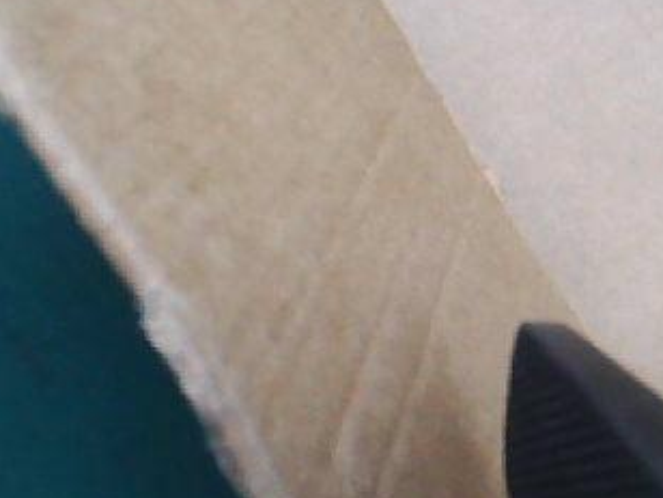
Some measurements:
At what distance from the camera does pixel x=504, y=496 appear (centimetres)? About 13.5 centimetres
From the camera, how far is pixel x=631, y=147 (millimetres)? About 206 millimetres
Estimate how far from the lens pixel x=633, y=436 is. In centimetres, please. About 9.6 centimetres
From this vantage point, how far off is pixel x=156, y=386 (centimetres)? About 22.2 centimetres
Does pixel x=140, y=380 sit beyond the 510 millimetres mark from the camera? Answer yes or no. No
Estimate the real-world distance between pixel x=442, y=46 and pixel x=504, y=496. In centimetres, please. About 9.2 centimetres
